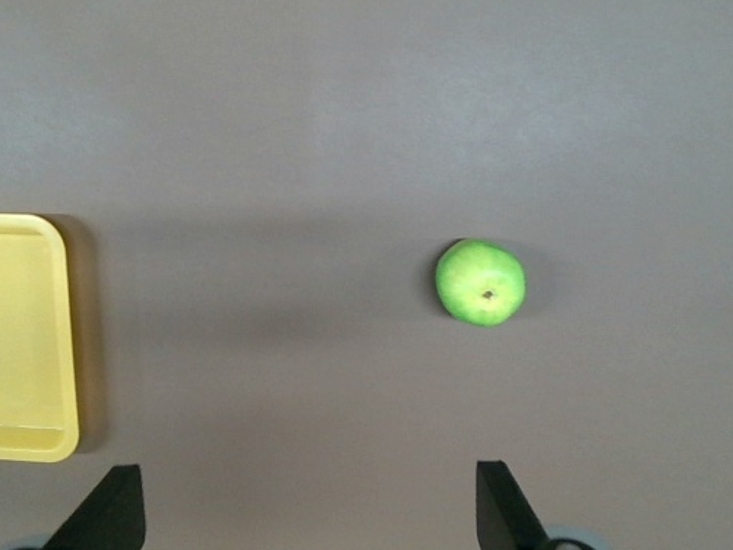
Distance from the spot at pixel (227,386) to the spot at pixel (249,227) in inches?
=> 6.8
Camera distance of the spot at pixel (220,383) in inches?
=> 23.4
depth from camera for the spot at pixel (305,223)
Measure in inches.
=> 21.9
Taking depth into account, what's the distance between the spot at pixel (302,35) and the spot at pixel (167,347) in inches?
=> 13.4
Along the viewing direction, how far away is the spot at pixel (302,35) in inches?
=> 20.4
